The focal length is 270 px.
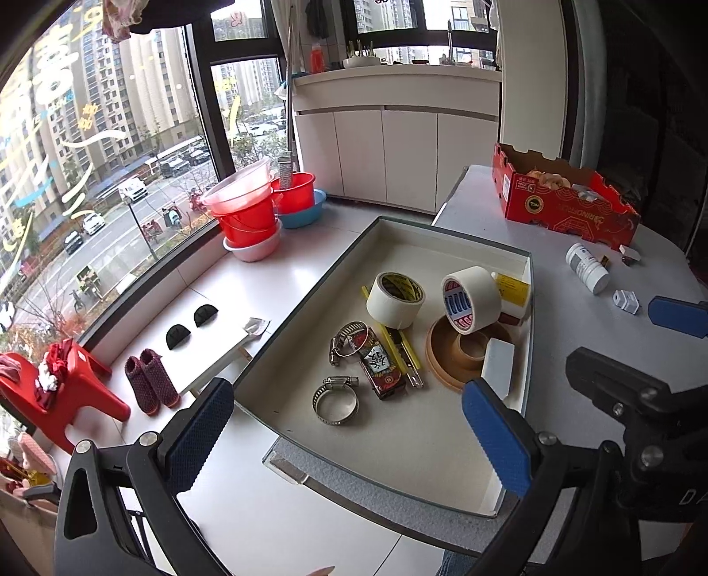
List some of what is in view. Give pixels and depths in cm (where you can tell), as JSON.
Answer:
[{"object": "red stool", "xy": [71, 383]}, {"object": "shallow grey box", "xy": [443, 235], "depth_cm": 32.0}]

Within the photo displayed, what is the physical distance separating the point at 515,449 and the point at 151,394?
1.073m

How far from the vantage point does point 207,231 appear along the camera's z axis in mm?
1281

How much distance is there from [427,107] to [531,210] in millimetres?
957

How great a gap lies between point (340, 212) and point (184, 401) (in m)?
1.303

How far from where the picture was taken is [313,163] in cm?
153.3

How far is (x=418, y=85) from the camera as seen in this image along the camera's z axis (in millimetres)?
910

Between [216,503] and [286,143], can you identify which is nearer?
[216,503]

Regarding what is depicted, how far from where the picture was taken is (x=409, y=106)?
1.012 meters

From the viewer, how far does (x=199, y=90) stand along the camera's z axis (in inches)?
35.65

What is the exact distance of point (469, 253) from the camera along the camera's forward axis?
1.033 feet

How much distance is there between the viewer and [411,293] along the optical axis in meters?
0.254

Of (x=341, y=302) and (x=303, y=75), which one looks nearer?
(x=341, y=302)

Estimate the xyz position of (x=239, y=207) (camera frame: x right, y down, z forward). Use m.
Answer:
(-0.485, -0.427, 1.106)

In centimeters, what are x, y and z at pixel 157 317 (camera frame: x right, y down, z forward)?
(-95.7, 7.3, 112.8)

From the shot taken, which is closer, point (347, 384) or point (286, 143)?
point (347, 384)

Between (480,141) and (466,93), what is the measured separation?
23.1cm

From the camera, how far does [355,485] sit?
16.2 centimetres
